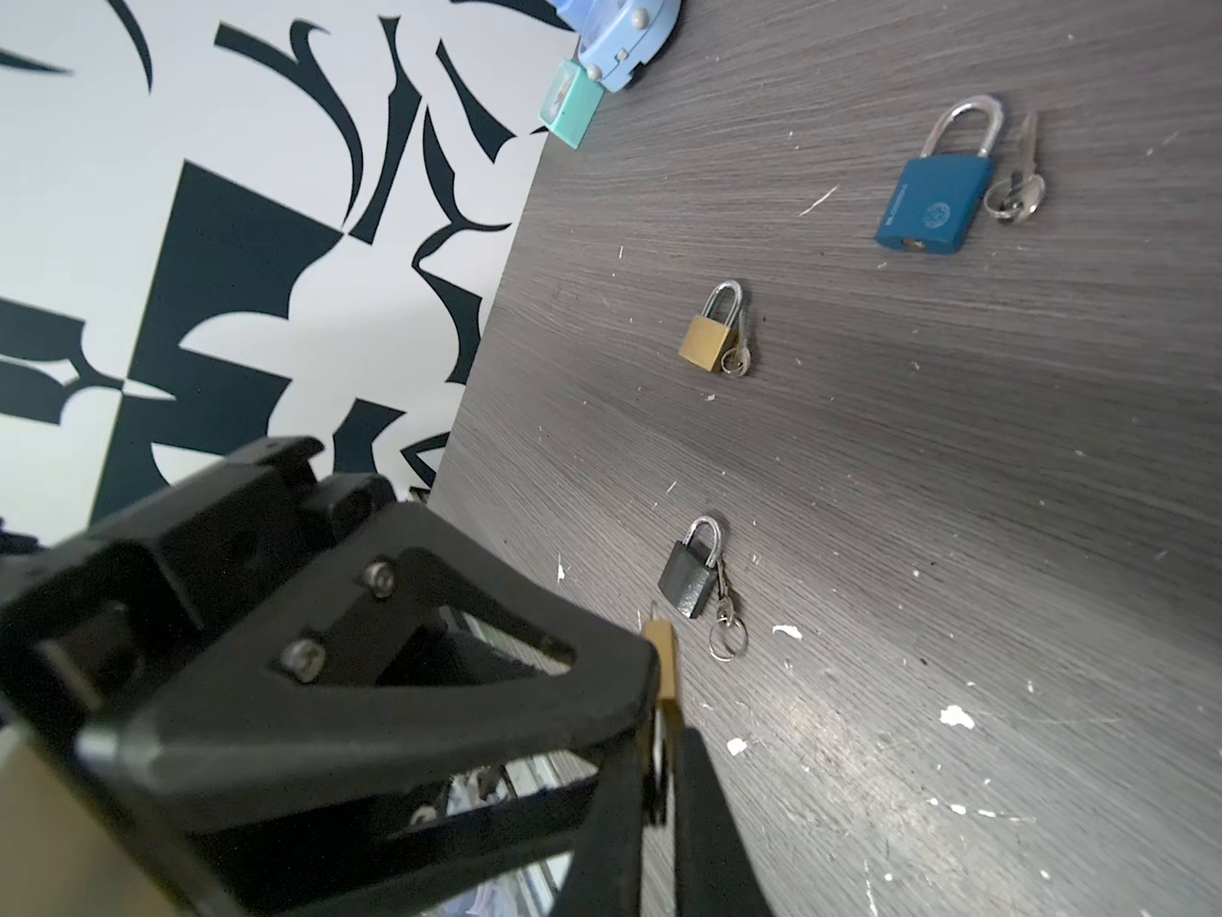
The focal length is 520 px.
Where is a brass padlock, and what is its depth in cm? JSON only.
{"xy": [710, 336], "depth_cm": 31.8}
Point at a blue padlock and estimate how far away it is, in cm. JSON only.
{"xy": [943, 183], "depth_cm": 22.1}
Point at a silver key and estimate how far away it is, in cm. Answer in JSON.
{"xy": [1015, 196], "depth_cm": 20.9}
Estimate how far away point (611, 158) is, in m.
0.475
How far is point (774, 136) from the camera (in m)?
0.324
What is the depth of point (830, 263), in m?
0.274
